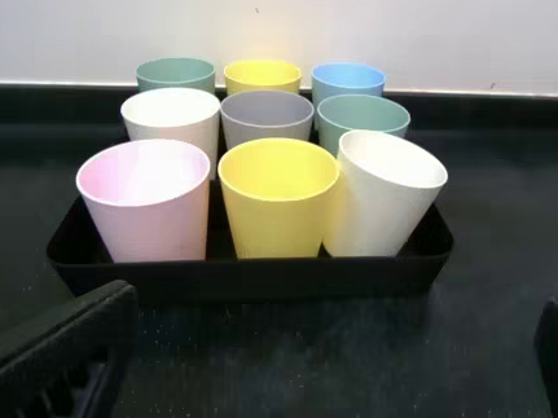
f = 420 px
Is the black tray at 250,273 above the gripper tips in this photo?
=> yes
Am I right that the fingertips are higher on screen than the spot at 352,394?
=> yes
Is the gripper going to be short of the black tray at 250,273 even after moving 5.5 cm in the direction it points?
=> yes
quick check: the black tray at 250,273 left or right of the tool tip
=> left
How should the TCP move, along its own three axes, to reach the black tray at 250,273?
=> left by 5.0 cm, down by 9.2 cm and forward by 13.6 cm
